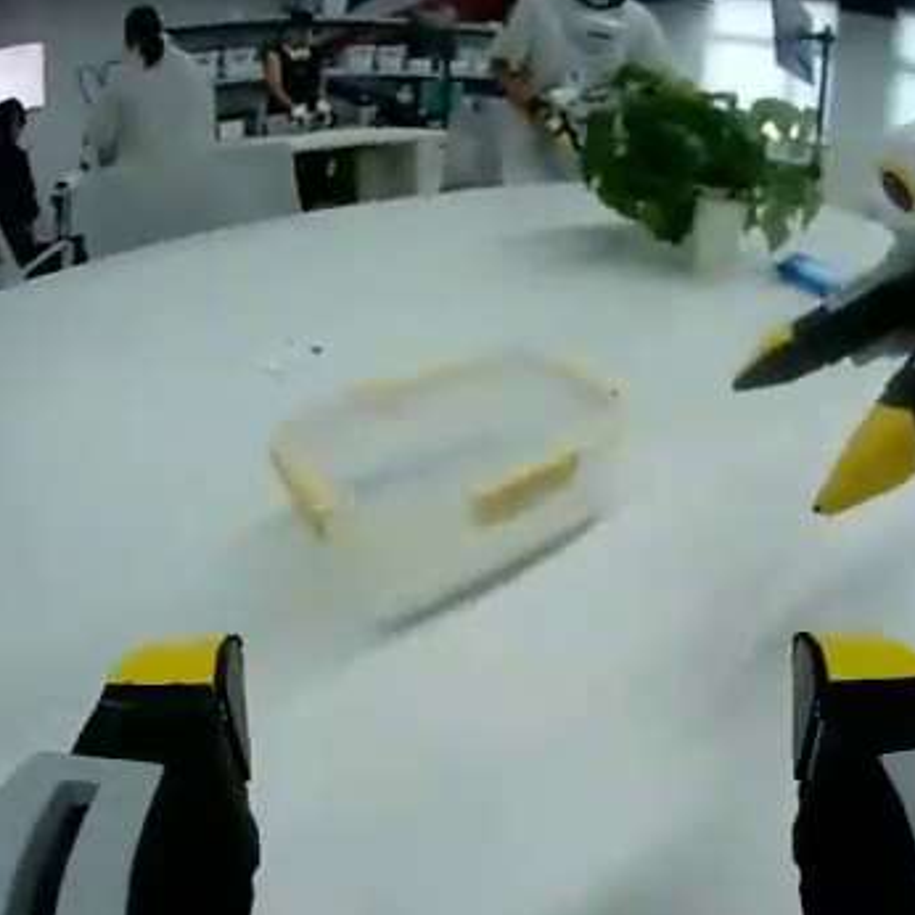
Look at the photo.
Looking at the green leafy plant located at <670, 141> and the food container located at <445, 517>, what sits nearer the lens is the food container.
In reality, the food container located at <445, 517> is 12 cm wide.
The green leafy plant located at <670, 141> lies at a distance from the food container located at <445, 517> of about 62 cm.
